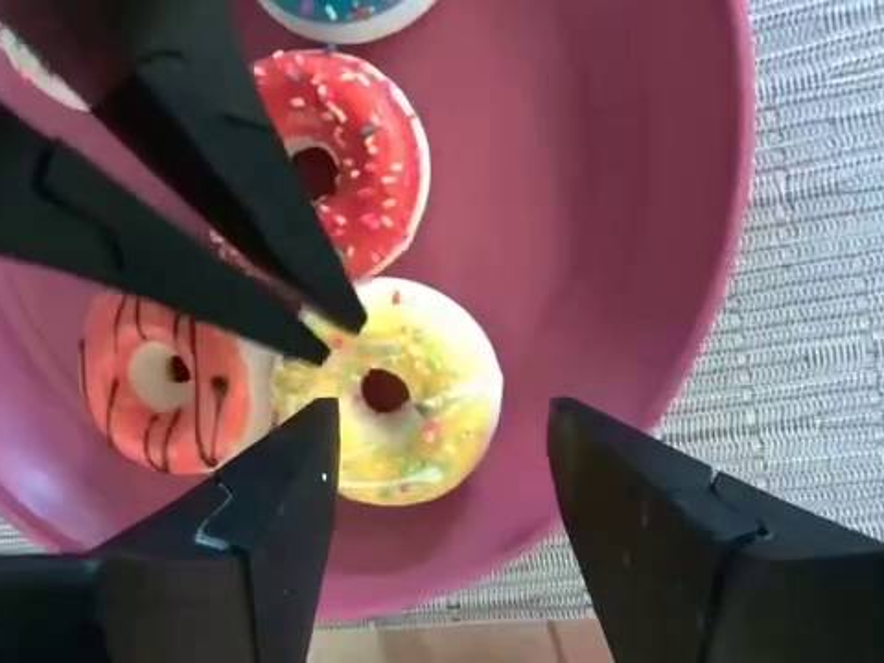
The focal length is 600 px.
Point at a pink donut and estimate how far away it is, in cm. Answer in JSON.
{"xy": [337, 107], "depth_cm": 11.8}
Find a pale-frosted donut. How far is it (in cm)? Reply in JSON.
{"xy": [411, 376], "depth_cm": 11.9}
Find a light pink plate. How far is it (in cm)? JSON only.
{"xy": [582, 94], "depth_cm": 12.2}
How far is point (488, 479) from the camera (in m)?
0.133
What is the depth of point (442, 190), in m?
0.134
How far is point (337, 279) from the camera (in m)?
0.099
